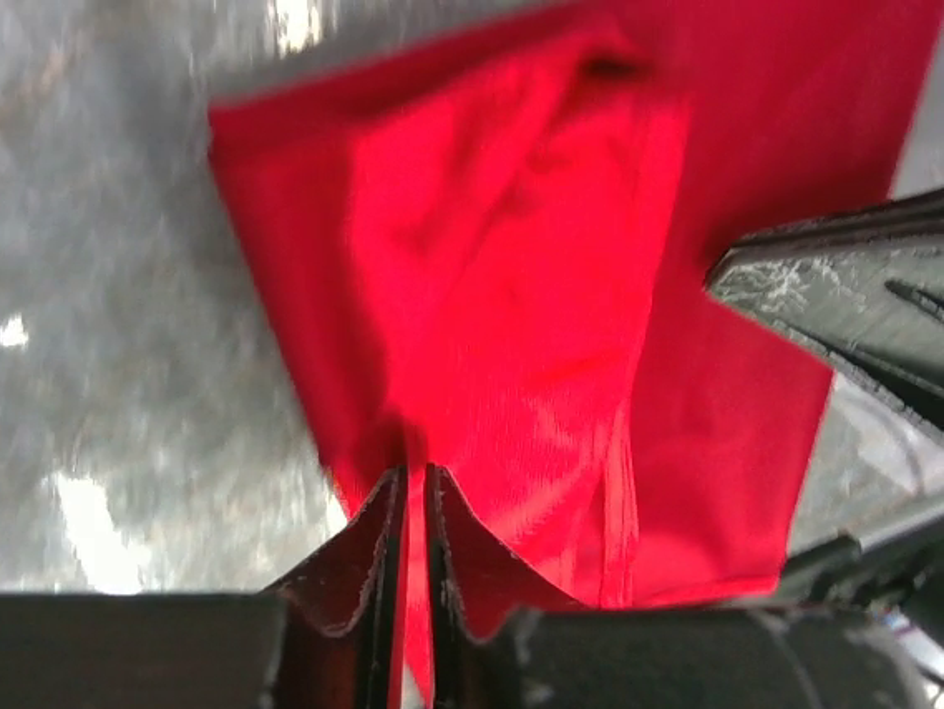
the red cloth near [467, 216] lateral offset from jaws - Right 0.010 m
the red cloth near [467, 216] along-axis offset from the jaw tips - 0.023 m
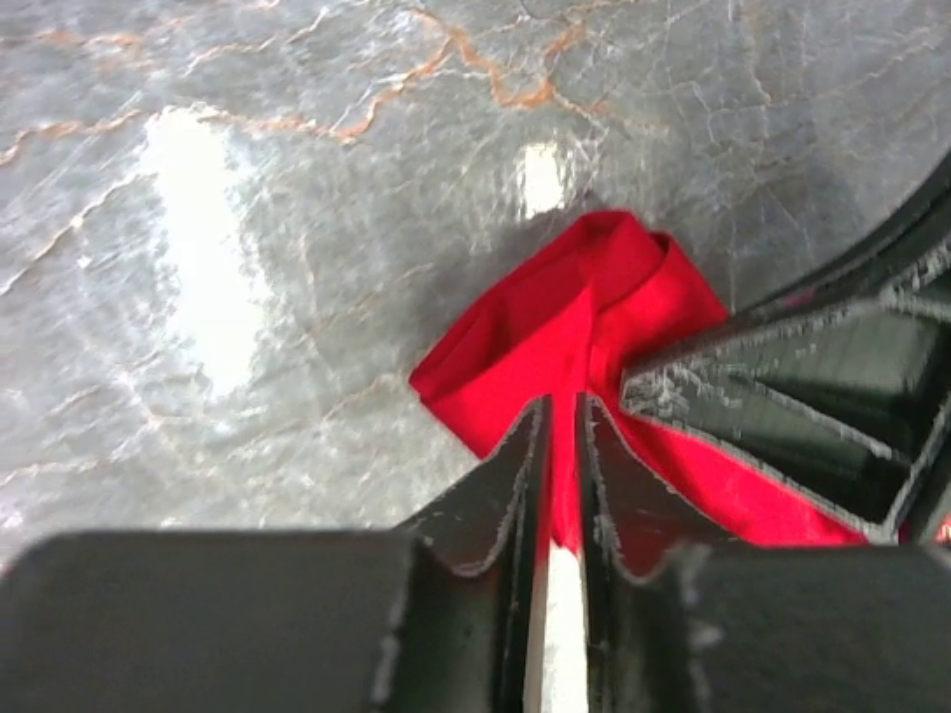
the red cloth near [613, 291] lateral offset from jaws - Right 0.014 m
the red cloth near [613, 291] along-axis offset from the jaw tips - 0.049 m
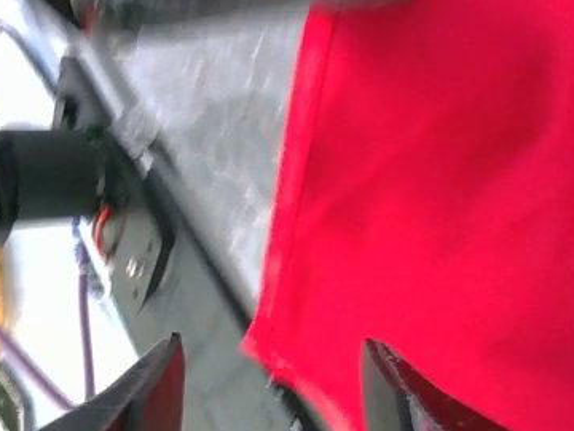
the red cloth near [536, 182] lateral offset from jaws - Right 0.070 m
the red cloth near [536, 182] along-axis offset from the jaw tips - 0.043 m
